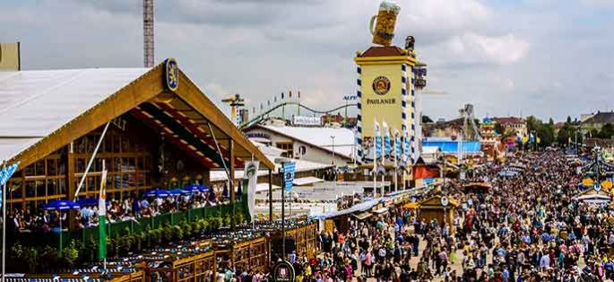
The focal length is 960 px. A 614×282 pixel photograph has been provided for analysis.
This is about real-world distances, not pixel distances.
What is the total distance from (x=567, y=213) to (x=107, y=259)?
2968 cm

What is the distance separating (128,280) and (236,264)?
635 centimetres

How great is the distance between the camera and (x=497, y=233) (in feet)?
139

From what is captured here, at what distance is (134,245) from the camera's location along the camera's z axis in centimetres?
2683

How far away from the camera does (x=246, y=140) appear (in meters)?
33.4

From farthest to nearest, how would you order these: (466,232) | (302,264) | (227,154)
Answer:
(466,232), (227,154), (302,264)

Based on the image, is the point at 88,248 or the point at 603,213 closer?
the point at 88,248

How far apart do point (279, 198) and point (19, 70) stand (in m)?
16.7

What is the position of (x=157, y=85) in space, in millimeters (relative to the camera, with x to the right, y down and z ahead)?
(-4218, -1553, 27125)

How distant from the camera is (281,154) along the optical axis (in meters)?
61.7

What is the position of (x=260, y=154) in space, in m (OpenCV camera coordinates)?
(-1.67, 0.47, 34.56)

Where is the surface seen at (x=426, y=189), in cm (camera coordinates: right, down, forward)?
(842, 339, 6800)

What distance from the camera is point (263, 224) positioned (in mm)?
34156

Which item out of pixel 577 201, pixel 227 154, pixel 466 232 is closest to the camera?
pixel 227 154

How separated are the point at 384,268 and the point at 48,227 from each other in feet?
34.3

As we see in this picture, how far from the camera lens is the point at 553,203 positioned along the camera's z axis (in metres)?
56.4

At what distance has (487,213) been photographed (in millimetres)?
47781

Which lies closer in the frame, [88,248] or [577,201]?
[88,248]

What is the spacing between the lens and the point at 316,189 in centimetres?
5662

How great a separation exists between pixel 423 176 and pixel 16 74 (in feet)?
138

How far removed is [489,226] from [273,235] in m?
15.0

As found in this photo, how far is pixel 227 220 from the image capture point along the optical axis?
33.2 m
